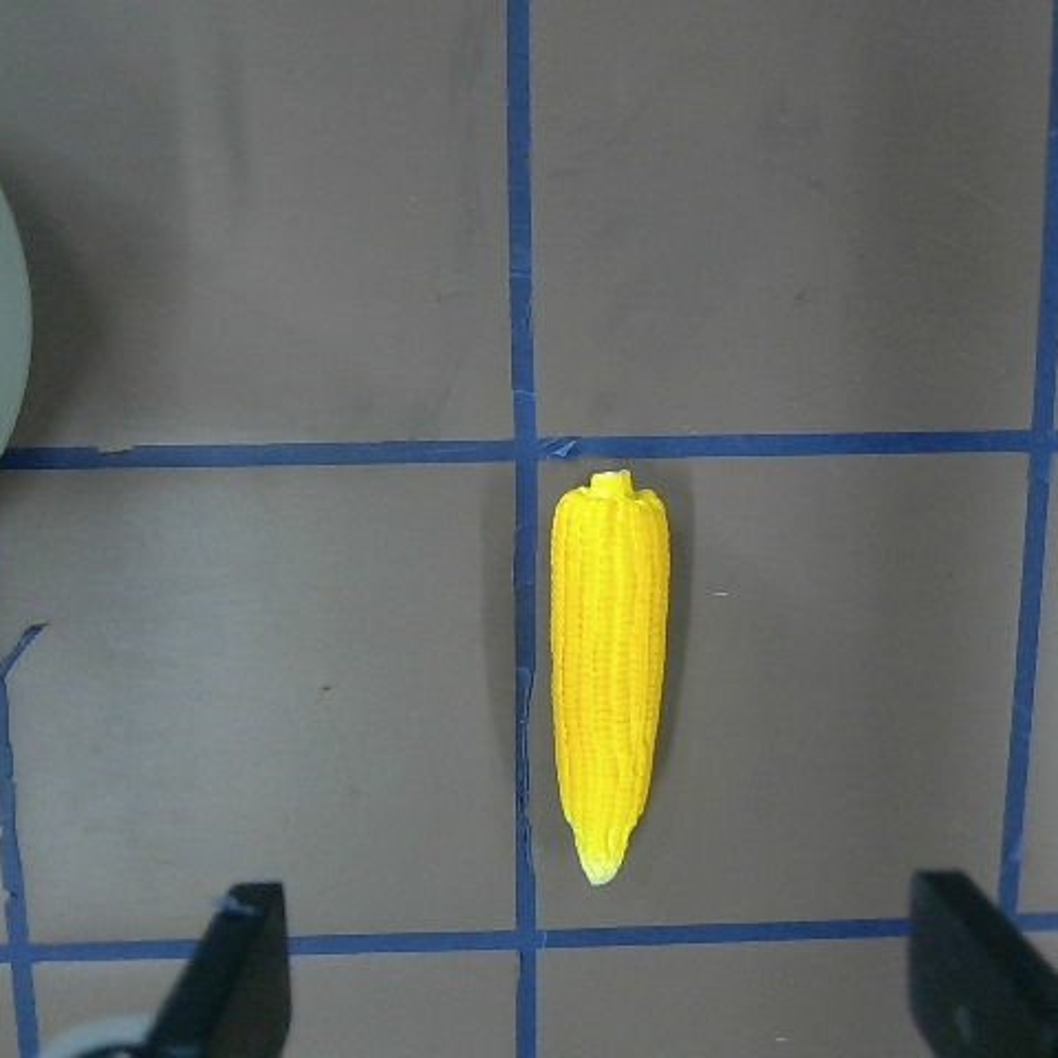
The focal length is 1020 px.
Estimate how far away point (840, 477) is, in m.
0.47
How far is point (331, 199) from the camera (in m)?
0.44
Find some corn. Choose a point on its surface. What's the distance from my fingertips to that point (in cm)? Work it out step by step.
Where the fingertips would meet: at (592, 901), depth: about 16.0 cm
Corn: at (611, 527), depth: about 42.5 cm
Ahead = object depth - fingertip depth = 42.5 - 16.0 = 26.5 cm
Right of the fingertips: about 2.8 cm
Down from the fingertips: about -6.0 cm
Total distance = sqrt(ahead^2 + right^2 + down^2) = sqrt(26.5^2 + 2.8^2 + (-6.0)^2) = 27.3 cm
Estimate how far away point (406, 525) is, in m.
0.47
